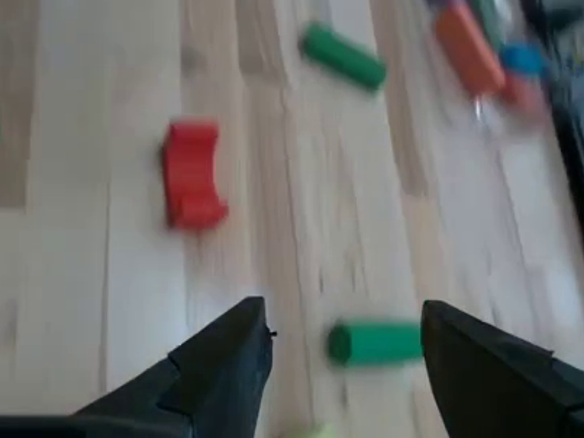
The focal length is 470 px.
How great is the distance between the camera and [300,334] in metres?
0.304

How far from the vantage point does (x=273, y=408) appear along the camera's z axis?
281mm

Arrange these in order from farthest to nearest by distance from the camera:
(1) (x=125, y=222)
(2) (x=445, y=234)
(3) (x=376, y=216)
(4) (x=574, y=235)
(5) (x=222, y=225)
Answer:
(4) (x=574, y=235), (2) (x=445, y=234), (3) (x=376, y=216), (5) (x=222, y=225), (1) (x=125, y=222)

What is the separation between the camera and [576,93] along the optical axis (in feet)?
1.646

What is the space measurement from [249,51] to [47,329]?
0.238 m

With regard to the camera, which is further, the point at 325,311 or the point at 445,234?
the point at 445,234

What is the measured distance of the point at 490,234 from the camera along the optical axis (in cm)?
41.1

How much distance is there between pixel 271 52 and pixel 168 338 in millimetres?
228

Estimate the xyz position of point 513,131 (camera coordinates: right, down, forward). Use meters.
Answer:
(0.224, -0.088, 0.470)

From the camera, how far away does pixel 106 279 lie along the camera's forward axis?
26.6 centimetres

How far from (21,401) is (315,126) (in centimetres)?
25.9

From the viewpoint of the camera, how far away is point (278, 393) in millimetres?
286

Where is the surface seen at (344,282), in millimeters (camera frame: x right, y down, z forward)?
(37, 45, 331)

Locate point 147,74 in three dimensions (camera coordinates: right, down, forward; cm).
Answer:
(-9.6, -9.6, 31.8)

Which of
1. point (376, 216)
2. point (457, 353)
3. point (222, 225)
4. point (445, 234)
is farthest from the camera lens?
point (445, 234)

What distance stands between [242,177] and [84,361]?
5.89 inches

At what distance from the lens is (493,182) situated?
435 millimetres

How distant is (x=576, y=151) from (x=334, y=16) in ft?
0.950

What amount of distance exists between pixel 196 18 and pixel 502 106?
305 millimetres

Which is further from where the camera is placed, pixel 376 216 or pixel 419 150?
pixel 419 150

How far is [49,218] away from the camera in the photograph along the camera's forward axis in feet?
0.865

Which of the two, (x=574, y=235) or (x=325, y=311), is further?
(x=574, y=235)

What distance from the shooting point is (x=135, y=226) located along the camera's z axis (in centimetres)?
28.2
